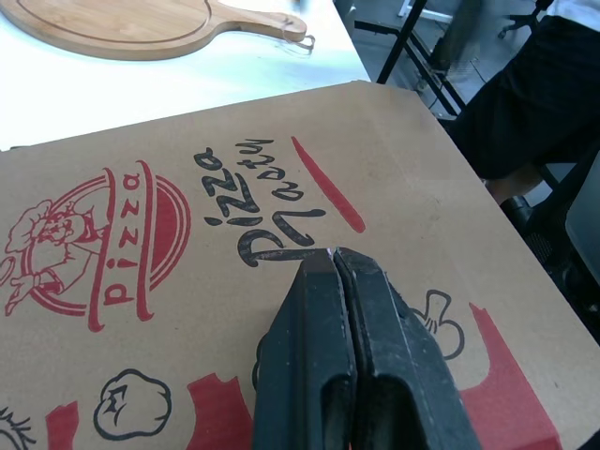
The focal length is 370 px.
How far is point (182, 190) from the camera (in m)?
0.15
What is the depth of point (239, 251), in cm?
13.0
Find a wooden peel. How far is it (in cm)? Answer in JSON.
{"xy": [132, 30], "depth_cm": 35.2}
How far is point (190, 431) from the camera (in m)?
0.09
